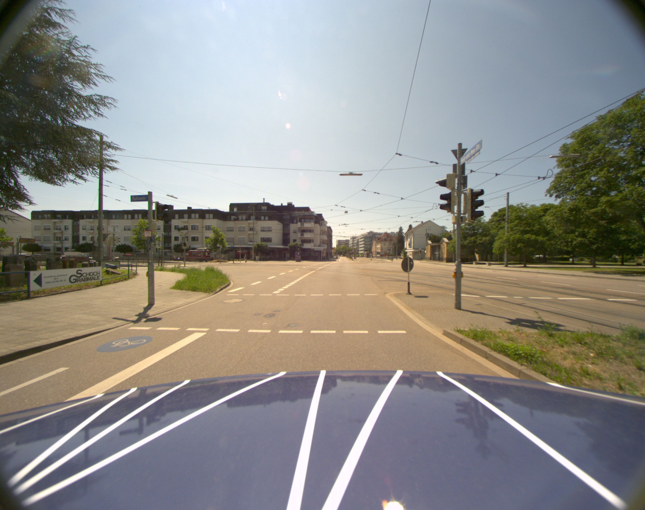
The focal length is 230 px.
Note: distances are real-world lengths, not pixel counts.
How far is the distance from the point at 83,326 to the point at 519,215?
42083 mm

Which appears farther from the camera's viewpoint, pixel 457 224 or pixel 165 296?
pixel 165 296

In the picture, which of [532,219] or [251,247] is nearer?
[532,219]

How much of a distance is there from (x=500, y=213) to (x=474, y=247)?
88.9 ft

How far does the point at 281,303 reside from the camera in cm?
808

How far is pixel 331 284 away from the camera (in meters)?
13.9

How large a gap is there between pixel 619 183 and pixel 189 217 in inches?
2768

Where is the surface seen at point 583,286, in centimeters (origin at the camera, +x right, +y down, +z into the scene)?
(1470, 166, 1285)

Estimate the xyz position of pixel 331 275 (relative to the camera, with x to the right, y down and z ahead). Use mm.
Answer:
(607, 1532, 18948)

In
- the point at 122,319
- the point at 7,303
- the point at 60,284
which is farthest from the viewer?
the point at 60,284

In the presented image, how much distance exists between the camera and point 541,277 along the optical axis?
64.2ft

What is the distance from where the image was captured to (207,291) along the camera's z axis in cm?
968

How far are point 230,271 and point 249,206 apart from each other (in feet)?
140

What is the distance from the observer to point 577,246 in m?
30.6

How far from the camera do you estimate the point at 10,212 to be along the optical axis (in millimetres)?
14217

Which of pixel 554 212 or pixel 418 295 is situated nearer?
pixel 418 295

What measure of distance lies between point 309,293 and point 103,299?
24.2 ft

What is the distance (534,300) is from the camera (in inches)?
349

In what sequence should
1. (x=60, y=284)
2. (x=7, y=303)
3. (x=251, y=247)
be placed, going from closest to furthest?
(x=7, y=303) → (x=60, y=284) → (x=251, y=247)

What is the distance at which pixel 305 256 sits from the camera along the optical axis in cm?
6328

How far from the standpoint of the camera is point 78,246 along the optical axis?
58.6 meters

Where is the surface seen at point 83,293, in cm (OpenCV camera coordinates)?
(-891, 135, 842)

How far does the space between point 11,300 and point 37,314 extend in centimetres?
177
